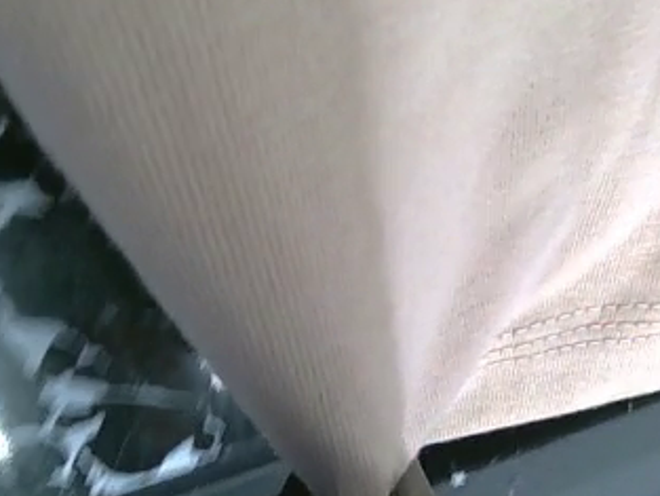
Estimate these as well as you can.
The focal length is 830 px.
depth of the point at (64,486) -> around 13.7 centimeters
How far back from the lens is the point at (561,258)? -> around 13.9 centimeters
The point at (448,283) and the point at (498,248): distance? -> around 1.0 centimeters
